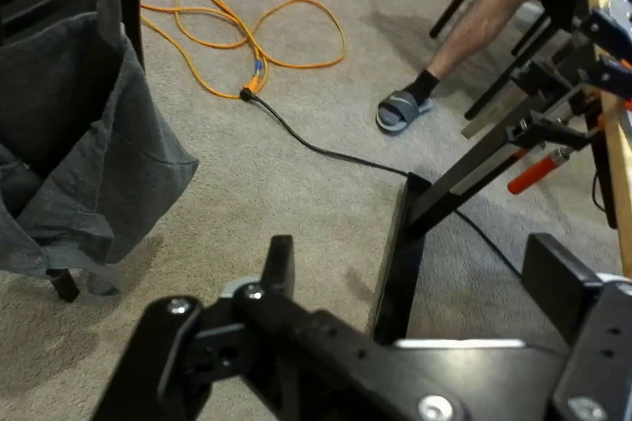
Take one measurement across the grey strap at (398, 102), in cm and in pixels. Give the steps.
True span: about 11.3 cm
Endpoints: (388, 96), (418, 114)
Span in pixels = sqrt((418 - 388)^2 + (114 - 96)^2) = 35 px
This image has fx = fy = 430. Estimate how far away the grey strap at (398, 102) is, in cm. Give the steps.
Depth = focal length * true span / span in pixels = 430 * 11.3 / 35 = 138.8 cm
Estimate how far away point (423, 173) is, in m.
1.361
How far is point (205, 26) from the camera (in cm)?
132.4
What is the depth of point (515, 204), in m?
1.448
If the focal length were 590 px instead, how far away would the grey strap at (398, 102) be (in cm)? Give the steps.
Depth = focal length * true span / span in pixels = 590 * 11.3 / 35 = 190.5 cm
